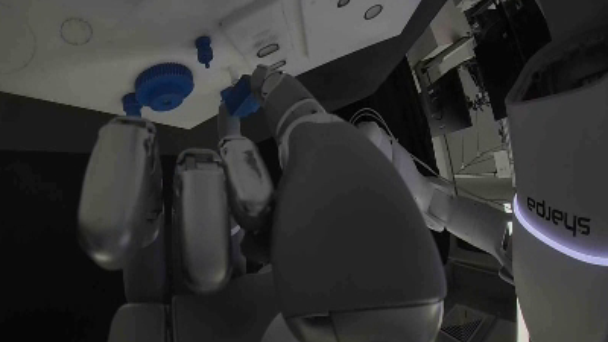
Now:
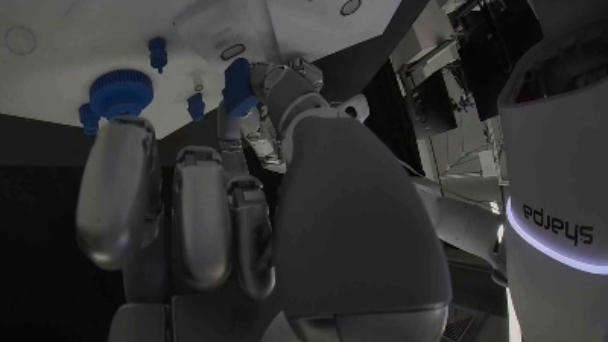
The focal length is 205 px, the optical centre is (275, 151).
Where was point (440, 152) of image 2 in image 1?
[455, 151]
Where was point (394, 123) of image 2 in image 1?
[409, 120]
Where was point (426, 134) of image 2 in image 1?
[441, 132]
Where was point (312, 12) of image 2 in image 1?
[339, 17]
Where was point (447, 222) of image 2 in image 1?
[456, 219]
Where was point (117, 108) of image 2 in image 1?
[162, 98]
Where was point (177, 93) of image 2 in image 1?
[213, 86]
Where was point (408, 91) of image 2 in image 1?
[423, 88]
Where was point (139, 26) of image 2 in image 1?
[189, 25]
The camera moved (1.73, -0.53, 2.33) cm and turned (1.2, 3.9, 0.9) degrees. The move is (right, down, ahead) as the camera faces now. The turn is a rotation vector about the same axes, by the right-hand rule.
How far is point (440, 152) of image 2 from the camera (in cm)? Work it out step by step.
Match in image 1: (455, 151)
Lens distortion: too large to triangulate
Estimated depth ≈ 326.5 cm
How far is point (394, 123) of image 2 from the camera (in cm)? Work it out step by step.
Match in image 1: (409, 120)
Lens distortion: too large to triangulate
Estimated depth ≈ 138.8 cm
